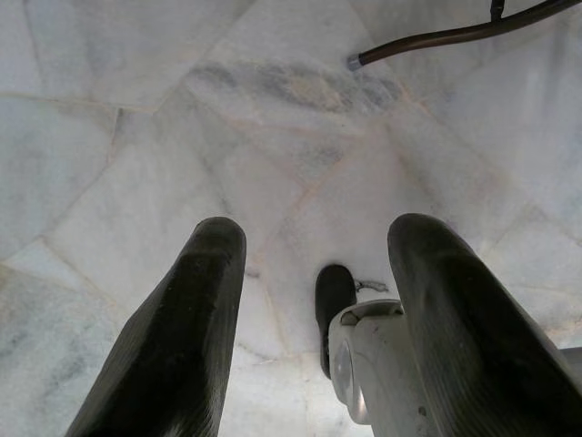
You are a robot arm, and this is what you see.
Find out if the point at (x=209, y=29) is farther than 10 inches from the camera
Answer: yes
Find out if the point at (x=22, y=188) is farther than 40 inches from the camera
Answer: no
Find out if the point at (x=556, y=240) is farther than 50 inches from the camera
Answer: no
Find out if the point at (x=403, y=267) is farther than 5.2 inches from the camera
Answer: no
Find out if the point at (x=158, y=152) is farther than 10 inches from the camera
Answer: yes
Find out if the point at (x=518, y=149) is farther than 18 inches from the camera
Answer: yes
